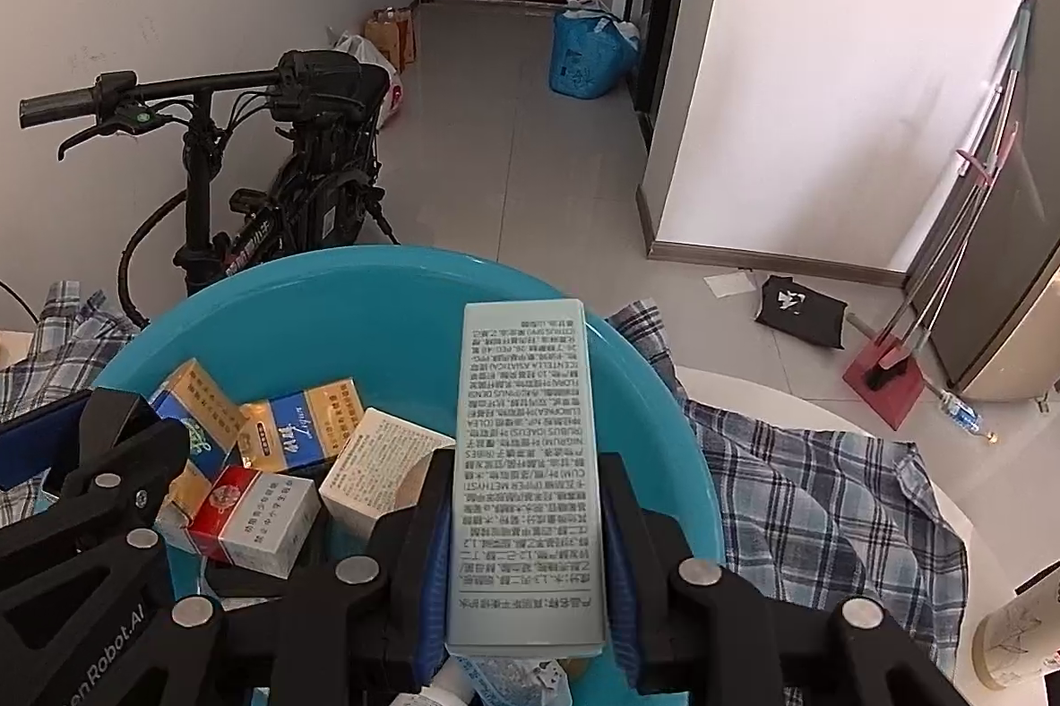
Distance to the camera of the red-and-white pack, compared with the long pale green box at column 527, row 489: farther.
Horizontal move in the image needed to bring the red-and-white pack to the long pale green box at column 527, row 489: right.
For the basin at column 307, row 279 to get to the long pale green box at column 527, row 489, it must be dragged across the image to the right.
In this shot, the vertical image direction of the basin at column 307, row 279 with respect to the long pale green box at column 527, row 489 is up.
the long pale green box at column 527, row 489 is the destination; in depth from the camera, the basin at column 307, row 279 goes closer
